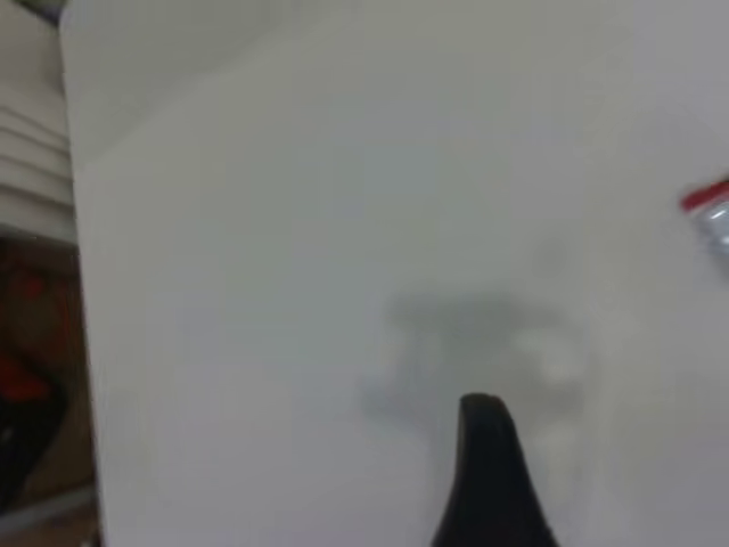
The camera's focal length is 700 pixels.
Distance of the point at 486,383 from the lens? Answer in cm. 55.9 centimetres
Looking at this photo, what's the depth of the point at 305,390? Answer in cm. 58.5 centimetres
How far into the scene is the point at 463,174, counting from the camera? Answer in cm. 57.7 centimetres
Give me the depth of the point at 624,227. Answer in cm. 54.9 centimetres
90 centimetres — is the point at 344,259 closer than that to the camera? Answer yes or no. Yes
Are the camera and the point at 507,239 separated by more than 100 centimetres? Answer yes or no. No
